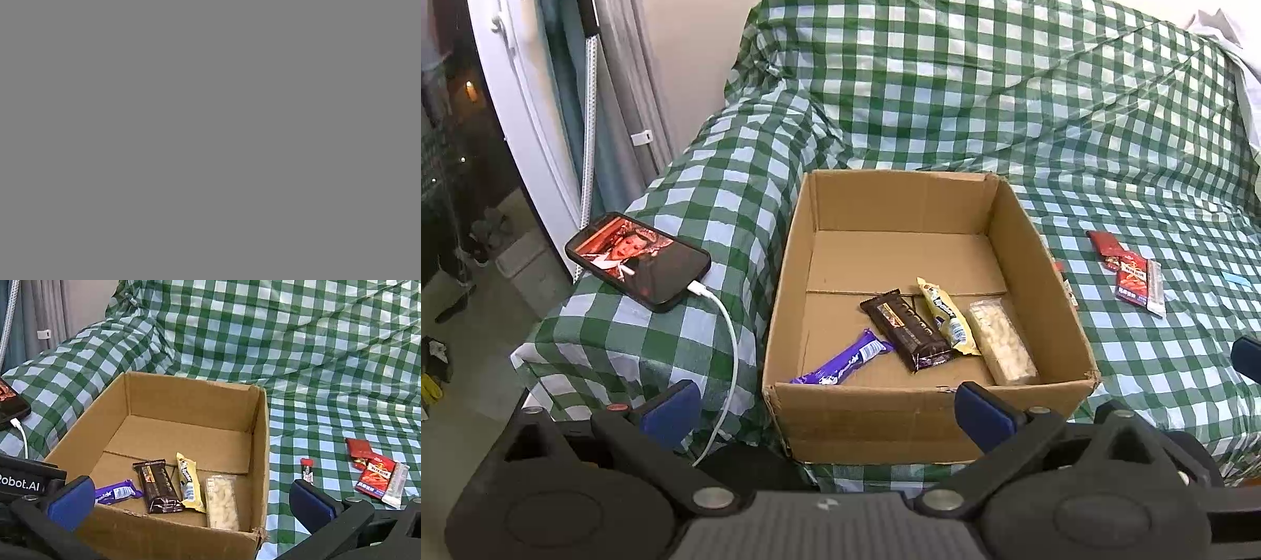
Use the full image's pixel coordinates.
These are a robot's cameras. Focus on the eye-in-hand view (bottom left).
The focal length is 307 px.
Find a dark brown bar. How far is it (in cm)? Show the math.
Position in the image: (159, 485)
Opposite edges: (143, 491), (171, 482)
Size in pixels = sqrt((171 - 143)^2 + (491 - 482)^2) = 29 px
Physical size: about 4.4 cm
Distance from the camera = focal length * physical size / size in pixels = 307 * 4.4 / 29 = 46.6 cm
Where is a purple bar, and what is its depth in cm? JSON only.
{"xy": [117, 493], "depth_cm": 42.1}
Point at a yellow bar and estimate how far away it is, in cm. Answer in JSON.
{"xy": [190, 482], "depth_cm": 44.4}
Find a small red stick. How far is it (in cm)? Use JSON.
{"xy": [306, 469], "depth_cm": 54.8}
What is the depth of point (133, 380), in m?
0.603
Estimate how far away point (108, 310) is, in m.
0.967
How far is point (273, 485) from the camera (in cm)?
51.5
